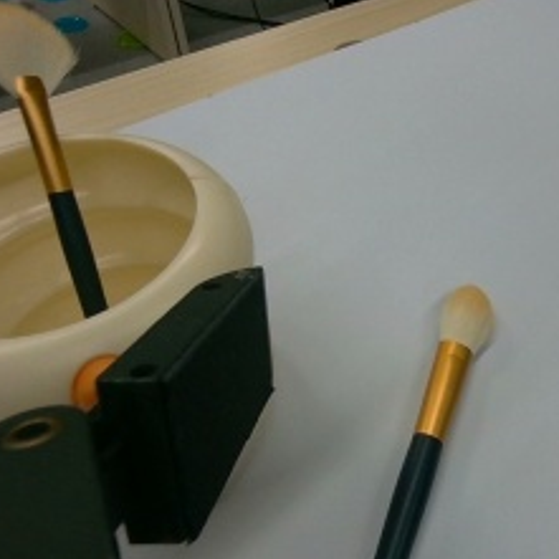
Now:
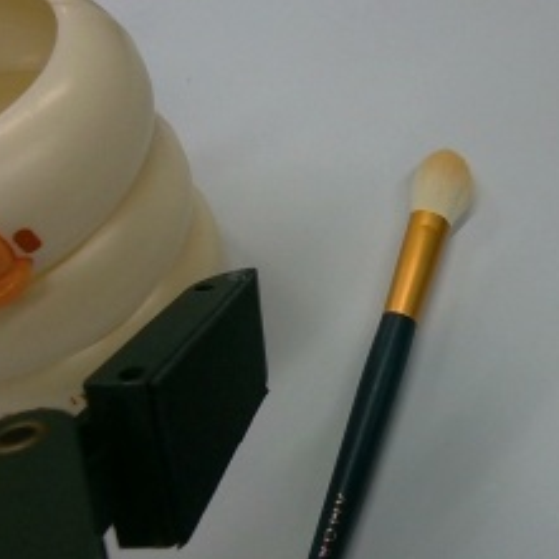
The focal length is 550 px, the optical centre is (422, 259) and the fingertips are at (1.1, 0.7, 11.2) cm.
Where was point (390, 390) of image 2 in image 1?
[418, 509]
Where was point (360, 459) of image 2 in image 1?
out of view
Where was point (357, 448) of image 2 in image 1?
[392, 555]
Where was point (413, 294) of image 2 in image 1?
[441, 417]
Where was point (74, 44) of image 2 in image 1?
[204, 214]
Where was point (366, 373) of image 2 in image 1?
[398, 491]
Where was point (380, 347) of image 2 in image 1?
[411, 467]
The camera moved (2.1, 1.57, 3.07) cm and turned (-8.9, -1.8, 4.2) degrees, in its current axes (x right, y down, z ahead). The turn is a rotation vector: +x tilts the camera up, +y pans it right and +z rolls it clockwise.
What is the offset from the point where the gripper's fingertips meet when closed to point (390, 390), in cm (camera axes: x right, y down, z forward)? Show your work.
Same point in image 1: (418, 509)
Lens distortion: small
Without the rotation = (418, 509) rotated by (8.9, 1.8, -4.2) degrees = (449, 411)
Shift in x = 449 - 390 = 59 px
Pixels from centre = 449 - 422 = 27 px
Depth = (focal length * move right - pixels from centre * move ahead) / shift = (550 * 2.1 - 27 * 3.07) / 59 = (1155 - 82.89) / 59 = 1072.11 / 59 = 18.2 cm
Right of the camera = (x - centre x) * depth / focal length = (390 - 422) * 18.2 / 550 = -1.1 cm
Down from the camera = (y - centre y) * depth / focal length = (390 - 259) * 18.2 / 550 = 4.3 cm
From the fingertips = (right, down, depth) - fingertips = (-1.1, 4.3, 18.2) - (1.1, 0.7, 11.2) = (-2.2, 3.6, 7.0) cm
Between the fingers? no
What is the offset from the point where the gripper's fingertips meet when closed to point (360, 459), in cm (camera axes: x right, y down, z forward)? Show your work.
Same point in image 1: out of view, so can't triangulate
Depth: about 16.2 cm
Right of the camera = (x - centre x) * depth / focal length = (360 - 422) * 16.2 / 550 = -1.8 cm
Down from the camera = (y - centre y) * depth / focal length = (459 - 259) * 16.2 / 550 = 5.9 cm
From the fingertips = (right, down, depth) - fingertips = (-1.8, 5.9, 16.2) - (1.1, 0.7, 11.2) = (-2.9, 5.2, 5.0) cm
Between the fingers? no
